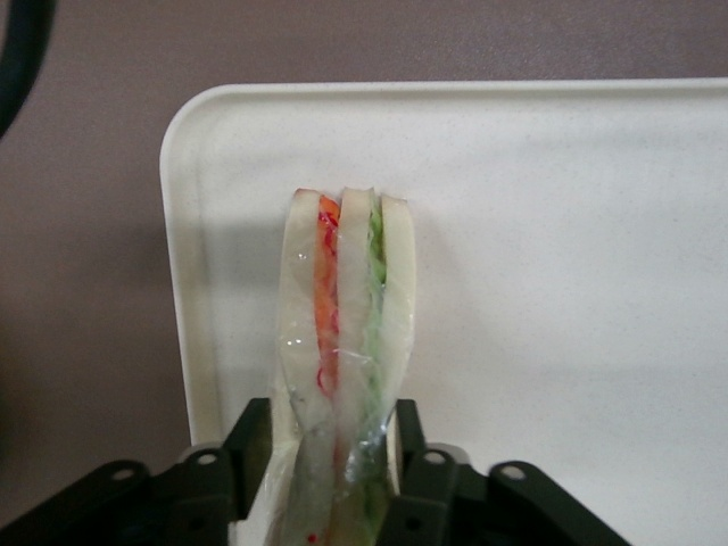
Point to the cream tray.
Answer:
[569, 226]

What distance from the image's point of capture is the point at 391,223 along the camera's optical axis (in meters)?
0.176

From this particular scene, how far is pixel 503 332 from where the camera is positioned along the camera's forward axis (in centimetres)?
19.9

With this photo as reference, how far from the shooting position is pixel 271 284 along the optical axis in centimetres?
20.2

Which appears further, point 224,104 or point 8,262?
point 8,262

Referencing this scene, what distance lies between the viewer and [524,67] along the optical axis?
0.173m

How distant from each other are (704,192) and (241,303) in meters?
0.203

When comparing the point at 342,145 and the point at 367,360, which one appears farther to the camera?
the point at 342,145

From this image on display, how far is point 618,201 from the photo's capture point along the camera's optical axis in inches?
7.16

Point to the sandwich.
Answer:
(348, 306)

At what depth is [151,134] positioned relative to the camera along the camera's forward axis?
0.193 meters

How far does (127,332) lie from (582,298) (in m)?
0.216

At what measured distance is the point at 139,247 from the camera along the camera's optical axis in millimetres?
207

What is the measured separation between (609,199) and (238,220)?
0.519 ft

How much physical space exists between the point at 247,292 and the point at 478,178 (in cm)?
11.4

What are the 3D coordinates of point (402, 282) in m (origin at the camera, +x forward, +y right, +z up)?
(0.162, 0.013, -0.001)

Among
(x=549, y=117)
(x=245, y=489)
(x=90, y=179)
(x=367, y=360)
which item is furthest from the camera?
(x=90, y=179)

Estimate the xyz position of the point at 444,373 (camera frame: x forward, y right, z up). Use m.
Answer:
(0.206, 0.036, -0.044)

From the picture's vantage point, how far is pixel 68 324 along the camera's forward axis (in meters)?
0.220
